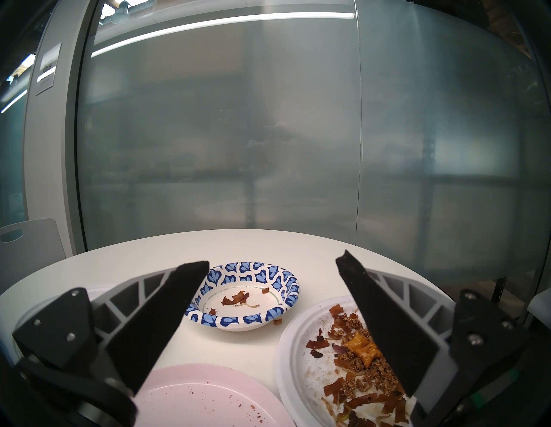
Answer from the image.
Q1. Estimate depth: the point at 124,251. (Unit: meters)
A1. That's 0.559m.

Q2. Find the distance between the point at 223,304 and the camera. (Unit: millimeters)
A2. The point at 223,304 sits about 333mm away.

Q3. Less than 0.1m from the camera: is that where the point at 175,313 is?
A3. Yes.

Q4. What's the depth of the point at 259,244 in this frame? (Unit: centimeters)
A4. It's roughly 62.9cm from the lens.

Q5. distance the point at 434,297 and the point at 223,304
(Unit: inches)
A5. Estimated: 12.9in.

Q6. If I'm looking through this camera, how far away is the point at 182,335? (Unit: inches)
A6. Looks like 10.4in.

